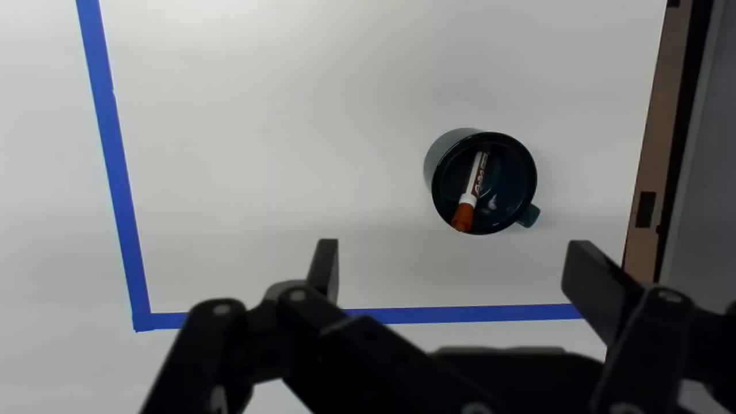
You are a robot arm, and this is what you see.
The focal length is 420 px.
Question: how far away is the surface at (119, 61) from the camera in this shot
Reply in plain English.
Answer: The picture puts the surface at (119, 61) at a depth of 45.4 cm.

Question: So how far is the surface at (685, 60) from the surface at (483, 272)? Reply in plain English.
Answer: distance from the surface at (685, 60) to the surface at (483, 272) is roughly 111.4 cm

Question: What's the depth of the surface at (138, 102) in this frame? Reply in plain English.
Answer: The distance from the camera to the surface at (138, 102) is 46.7 cm.

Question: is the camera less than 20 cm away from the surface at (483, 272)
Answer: No.

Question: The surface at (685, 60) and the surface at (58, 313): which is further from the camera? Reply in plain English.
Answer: Between the surface at (685, 60) and the surface at (58, 313), the greater distance from the camera belongs to the surface at (685, 60).

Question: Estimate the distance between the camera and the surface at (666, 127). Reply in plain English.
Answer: Looking through the camera, the surface at (666, 127) is about 125.3 cm away.

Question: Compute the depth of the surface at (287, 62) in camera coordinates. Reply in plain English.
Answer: Looking through the camera, the surface at (287, 62) is about 46.0 cm away.

